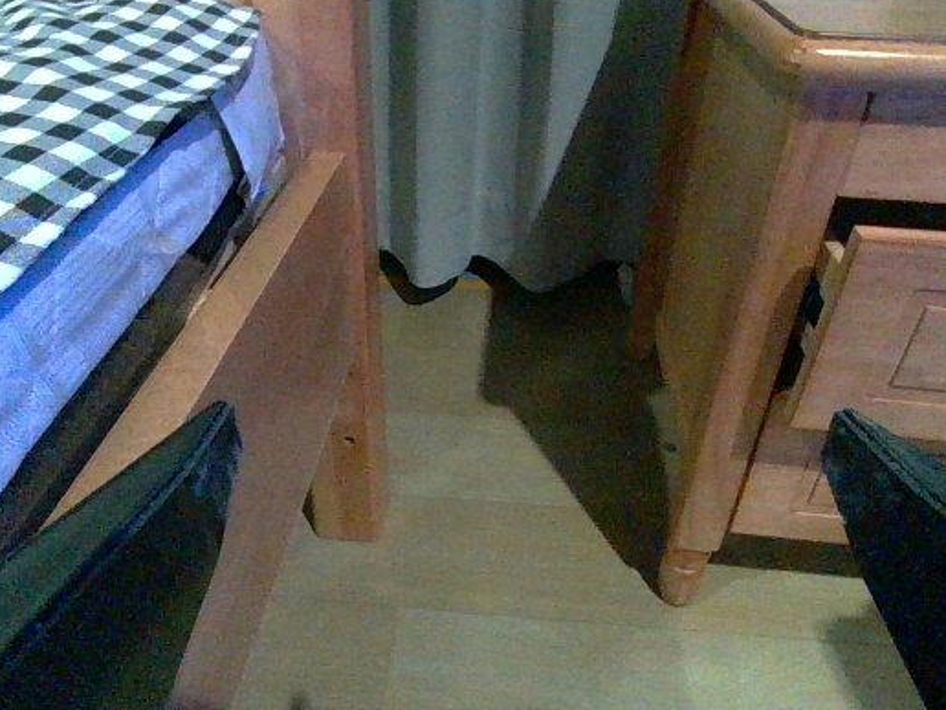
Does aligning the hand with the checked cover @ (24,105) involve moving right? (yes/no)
no
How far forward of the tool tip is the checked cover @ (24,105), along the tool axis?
19 centimetres
